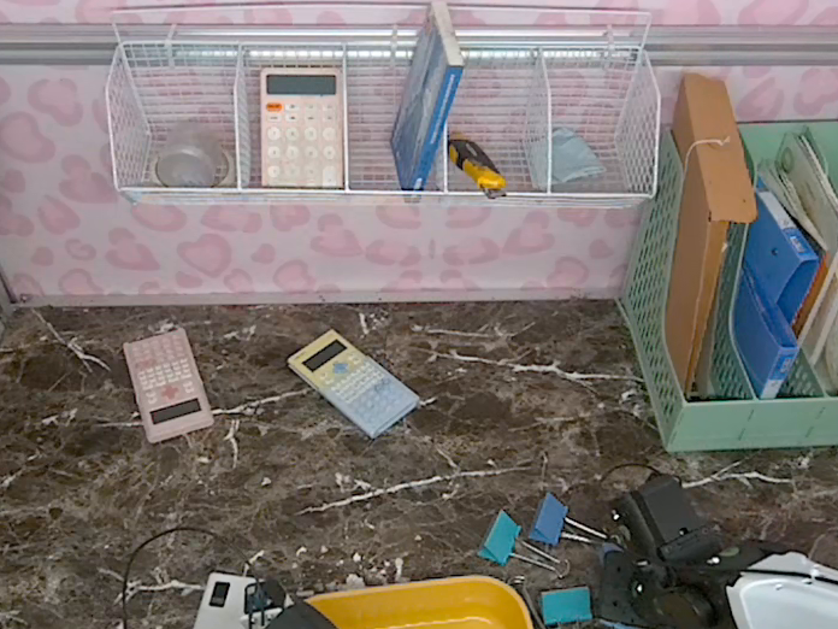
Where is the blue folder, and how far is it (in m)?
(780, 263), 0.979 m
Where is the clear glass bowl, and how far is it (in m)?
(183, 169), 0.984 m
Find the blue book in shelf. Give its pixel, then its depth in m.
(426, 107), 0.896 m
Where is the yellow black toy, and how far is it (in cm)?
(466, 156), 97.6 cm
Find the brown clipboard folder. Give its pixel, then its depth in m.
(715, 193), 0.851 m
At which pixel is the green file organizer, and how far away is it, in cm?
(798, 283), 97.9 cm
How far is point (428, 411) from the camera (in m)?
1.115
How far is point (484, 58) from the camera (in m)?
0.968
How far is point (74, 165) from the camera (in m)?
1.114
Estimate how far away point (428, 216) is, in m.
1.182
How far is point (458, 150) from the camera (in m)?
0.992
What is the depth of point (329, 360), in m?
1.145
